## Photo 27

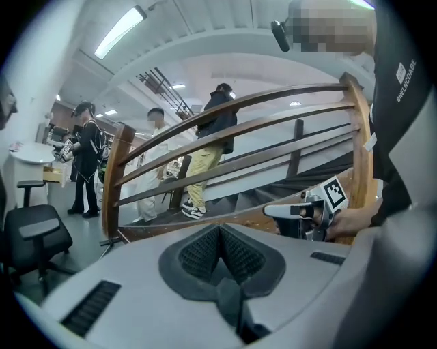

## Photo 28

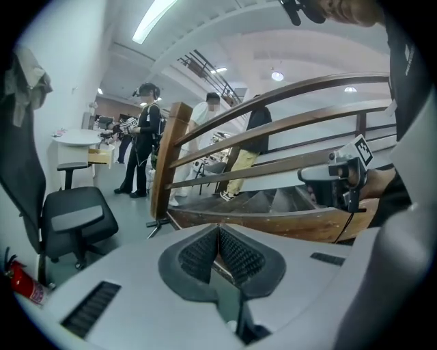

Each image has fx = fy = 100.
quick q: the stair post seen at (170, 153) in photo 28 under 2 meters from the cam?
Yes.
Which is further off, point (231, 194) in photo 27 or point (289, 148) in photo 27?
Point (231, 194) in photo 27.
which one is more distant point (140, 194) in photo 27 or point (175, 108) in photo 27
Point (175, 108) in photo 27.
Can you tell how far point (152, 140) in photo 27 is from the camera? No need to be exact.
~0.68 meters.
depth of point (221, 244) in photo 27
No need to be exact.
~0.10 meters.
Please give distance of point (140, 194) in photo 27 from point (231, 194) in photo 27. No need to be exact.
~1.51 meters.
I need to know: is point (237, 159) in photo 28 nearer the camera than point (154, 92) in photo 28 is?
No.
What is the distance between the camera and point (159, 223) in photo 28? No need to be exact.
~1.03 meters.
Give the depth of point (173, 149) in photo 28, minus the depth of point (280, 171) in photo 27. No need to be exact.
-0.82 meters.
